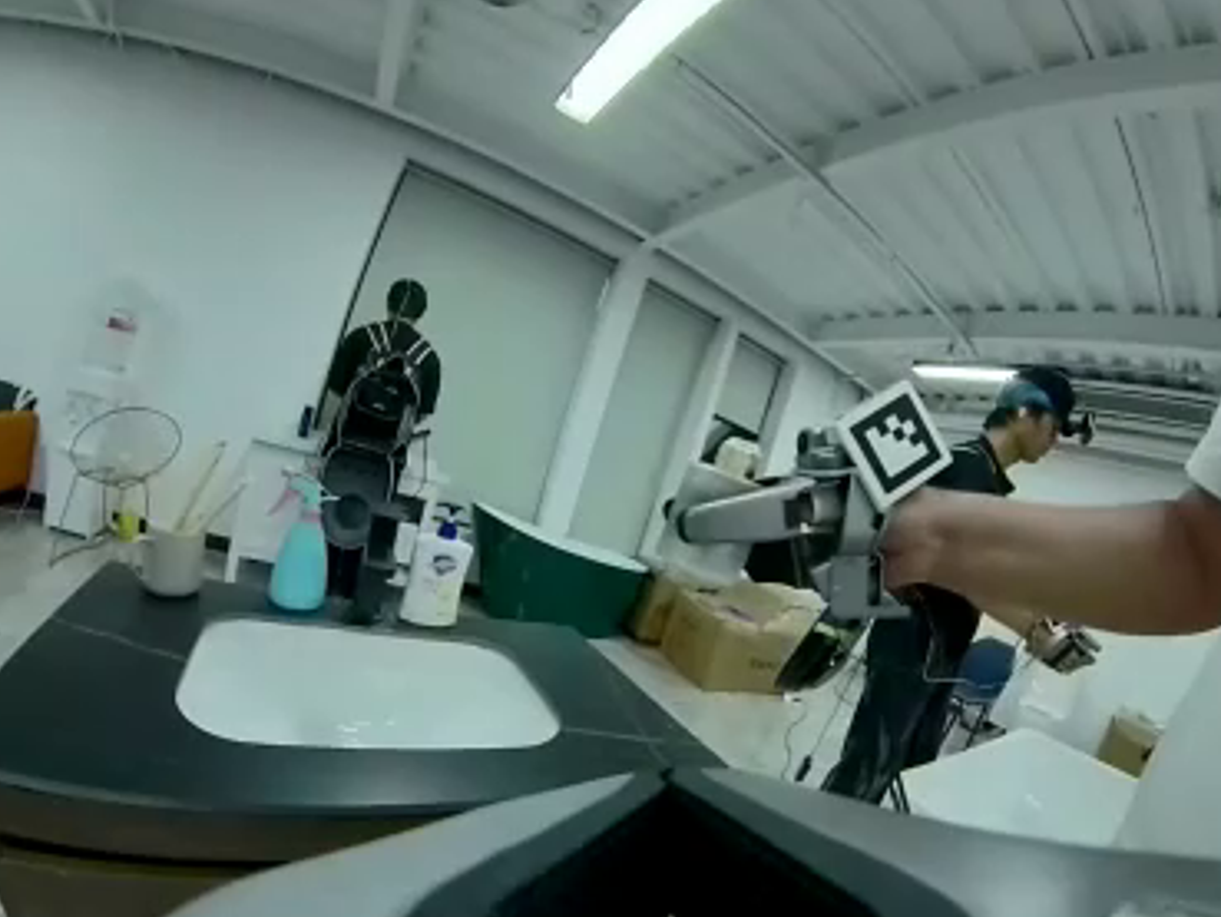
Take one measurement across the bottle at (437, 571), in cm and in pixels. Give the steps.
Real size ≈ 17.1 cm
Edge pixels: (426, 623), (449, 519)
Size in the image = √((449 − 426)² + (623 − 519)²) = 107 px
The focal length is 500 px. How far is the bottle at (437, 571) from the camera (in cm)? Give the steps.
Distance from the camera = focal length × real size ÷ size in the image = 500 × 17.1 ÷ 107 = 79.9 cm
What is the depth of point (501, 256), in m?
3.053
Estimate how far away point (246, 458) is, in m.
2.067
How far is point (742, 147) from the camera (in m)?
2.245
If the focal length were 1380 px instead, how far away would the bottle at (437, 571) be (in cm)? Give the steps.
Distance from the camera = focal length × real size ÷ size in the image = 1380 × 17.1 ÷ 107 = 220.5 cm
